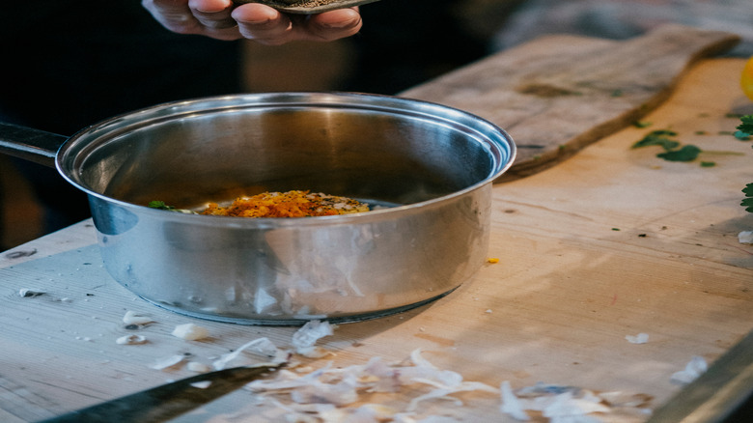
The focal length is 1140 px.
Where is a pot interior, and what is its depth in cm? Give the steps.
Location: (286, 152)
Opposite edges: (58, 155), (510, 144)
Size in the image = sqrt((510 - 58)**2 + (155 - 144)**2) = 452 px
Real size ~ 22.0 cm
Distance = focal length * real size / size in the image = 1140 * 22.0 / 452 = 55.5 cm
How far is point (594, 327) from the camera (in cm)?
45.4
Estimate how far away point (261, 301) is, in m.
0.439
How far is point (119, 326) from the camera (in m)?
0.460
